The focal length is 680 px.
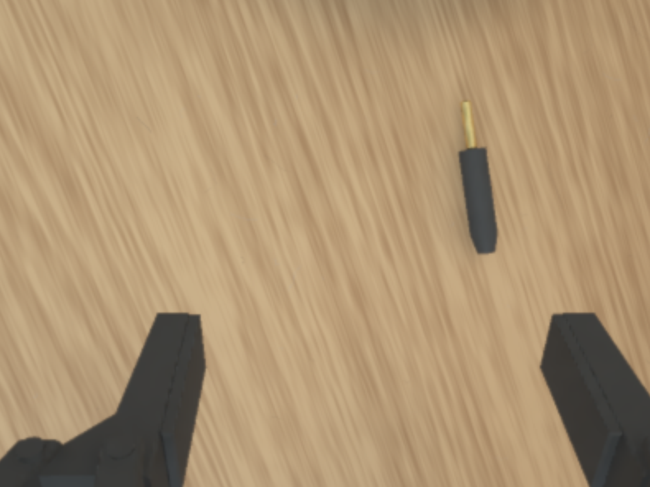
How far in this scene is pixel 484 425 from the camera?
0.881ft

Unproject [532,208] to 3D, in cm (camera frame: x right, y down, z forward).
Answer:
(8.1, -1.4, 26.8)

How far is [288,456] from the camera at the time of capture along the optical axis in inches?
9.77

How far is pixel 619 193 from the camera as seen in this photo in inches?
10.95

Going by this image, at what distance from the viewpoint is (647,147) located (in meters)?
0.280

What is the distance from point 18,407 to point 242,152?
0.112m

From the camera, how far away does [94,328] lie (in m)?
0.227

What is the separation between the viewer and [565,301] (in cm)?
27.5

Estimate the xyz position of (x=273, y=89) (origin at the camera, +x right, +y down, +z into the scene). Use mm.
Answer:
(-18, -54, 238)

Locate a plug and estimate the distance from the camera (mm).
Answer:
(478, 188), 250 mm

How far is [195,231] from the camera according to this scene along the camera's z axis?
0.234m

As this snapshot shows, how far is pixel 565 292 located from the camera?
274 mm
